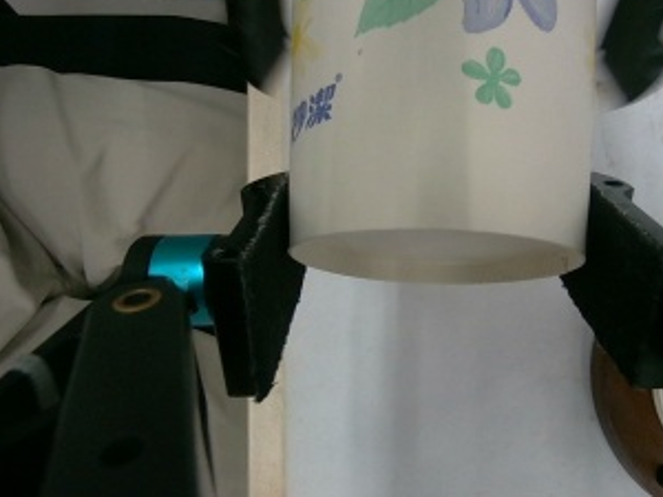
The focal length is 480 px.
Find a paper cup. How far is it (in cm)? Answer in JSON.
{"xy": [443, 104], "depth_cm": 6.3}
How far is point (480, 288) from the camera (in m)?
0.197
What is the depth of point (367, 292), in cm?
19.5
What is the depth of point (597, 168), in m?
0.208
